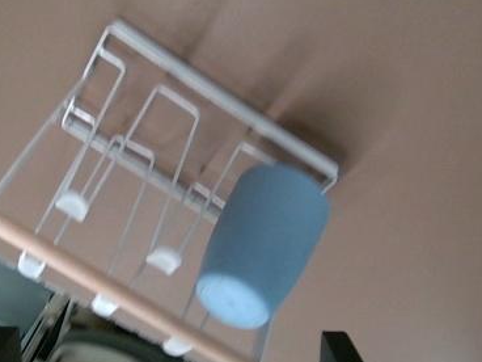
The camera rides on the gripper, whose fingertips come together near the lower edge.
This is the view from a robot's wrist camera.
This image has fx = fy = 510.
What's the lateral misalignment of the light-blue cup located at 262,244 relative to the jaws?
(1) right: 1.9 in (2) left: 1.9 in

(1)

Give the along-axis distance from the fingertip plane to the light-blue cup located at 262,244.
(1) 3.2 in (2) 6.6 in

(2)

